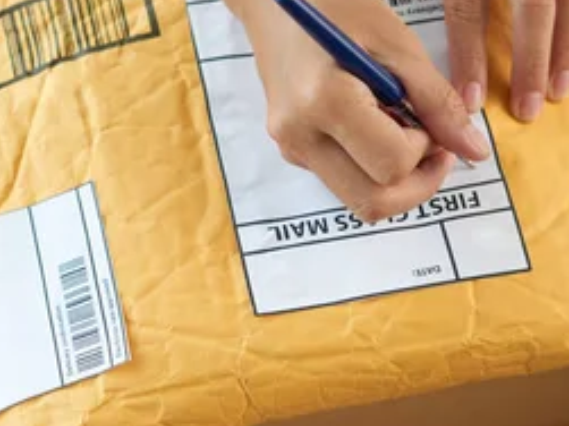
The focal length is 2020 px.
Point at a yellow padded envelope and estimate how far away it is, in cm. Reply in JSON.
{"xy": [241, 239], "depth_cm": 87.1}
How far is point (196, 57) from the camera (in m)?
0.907
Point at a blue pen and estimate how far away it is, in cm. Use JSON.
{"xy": [350, 55], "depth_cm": 82.3}
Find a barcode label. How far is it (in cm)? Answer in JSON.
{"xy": [41, 297], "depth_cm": 88.0}
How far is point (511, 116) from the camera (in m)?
0.885
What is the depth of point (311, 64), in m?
0.829
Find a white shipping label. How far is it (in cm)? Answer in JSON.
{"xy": [307, 209], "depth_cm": 87.1}
